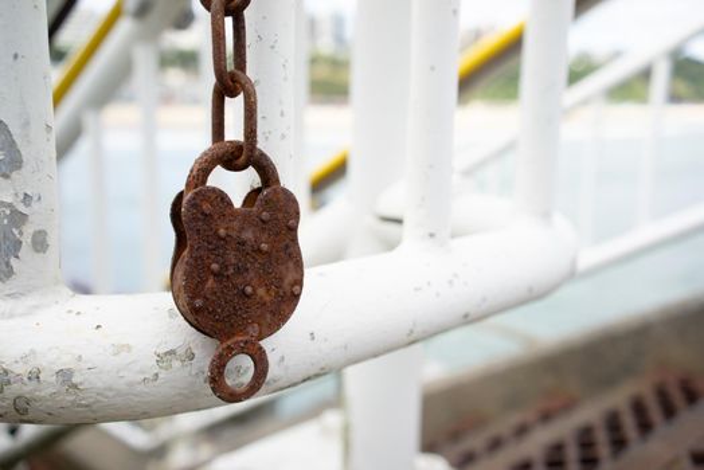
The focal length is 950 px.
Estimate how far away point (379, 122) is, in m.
0.708
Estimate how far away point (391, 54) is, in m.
0.699
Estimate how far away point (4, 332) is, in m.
0.473
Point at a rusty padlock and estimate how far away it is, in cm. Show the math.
Position in the image: (235, 262)
Edge pixels: (233, 141), (241, 399)
Apparent size = √((241 − 233)² + (399 − 141)²) = 258 px
True size ≈ 13.0 cm
Depth = focal length × true size ÷ apparent size = 950 × 13.0 ÷ 258 = 47.9 cm
